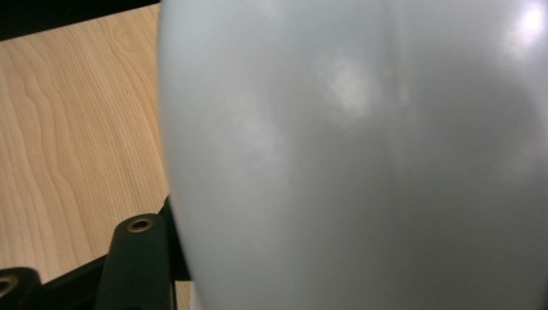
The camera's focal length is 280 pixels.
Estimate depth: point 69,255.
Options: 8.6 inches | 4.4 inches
8.6 inches
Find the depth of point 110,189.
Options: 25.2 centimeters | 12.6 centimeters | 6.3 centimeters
25.2 centimeters
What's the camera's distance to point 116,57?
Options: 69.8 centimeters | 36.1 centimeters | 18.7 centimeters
36.1 centimeters
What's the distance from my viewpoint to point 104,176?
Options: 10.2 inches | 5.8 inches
10.2 inches
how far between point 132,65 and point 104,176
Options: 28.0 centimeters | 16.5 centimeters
16.5 centimeters
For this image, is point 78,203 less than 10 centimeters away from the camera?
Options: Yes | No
No
